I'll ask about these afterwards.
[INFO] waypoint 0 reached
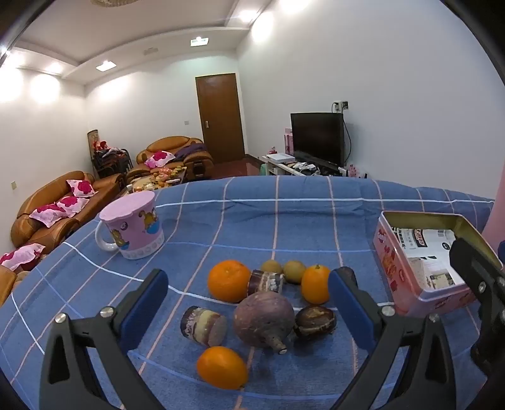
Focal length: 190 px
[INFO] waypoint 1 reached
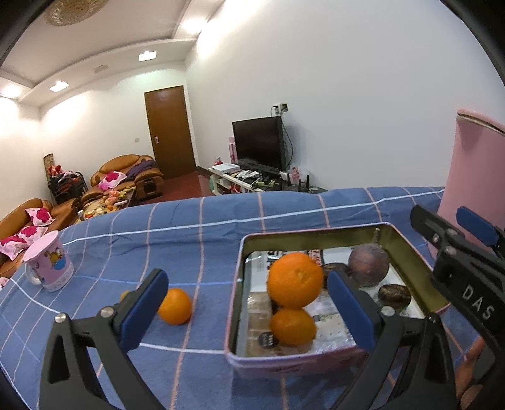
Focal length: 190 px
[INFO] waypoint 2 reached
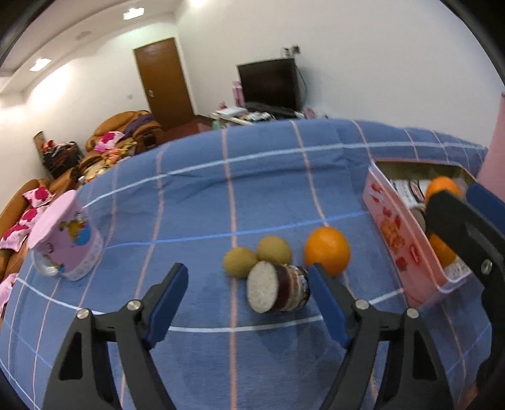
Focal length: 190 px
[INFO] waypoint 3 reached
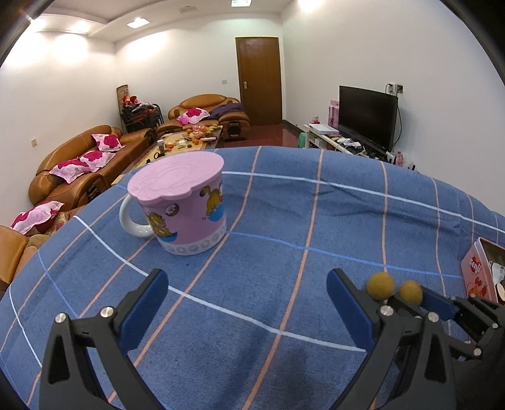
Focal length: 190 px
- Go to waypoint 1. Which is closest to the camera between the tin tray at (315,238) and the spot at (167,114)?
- the tin tray at (315,238)
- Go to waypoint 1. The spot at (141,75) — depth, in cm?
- 290.0 cm
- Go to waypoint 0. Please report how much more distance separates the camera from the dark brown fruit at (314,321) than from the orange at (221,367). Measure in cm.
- 3.0 cm
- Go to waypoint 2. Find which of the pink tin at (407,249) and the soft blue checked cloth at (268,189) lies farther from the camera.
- the soft blue checked cloth
